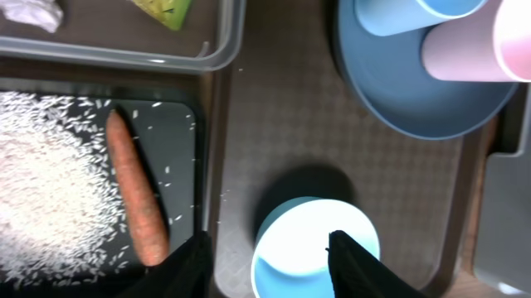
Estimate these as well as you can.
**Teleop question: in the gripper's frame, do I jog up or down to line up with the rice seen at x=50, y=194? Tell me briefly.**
The gripper should go down.

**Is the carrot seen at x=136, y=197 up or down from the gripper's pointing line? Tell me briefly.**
You'd move down.

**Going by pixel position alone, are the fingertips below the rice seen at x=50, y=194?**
Yes.

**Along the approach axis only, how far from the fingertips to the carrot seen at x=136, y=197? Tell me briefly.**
The carrot seen at x=136, y=197 is 108 mm ahead.

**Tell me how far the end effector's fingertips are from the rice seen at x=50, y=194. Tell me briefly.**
219 mm from the fingertips.

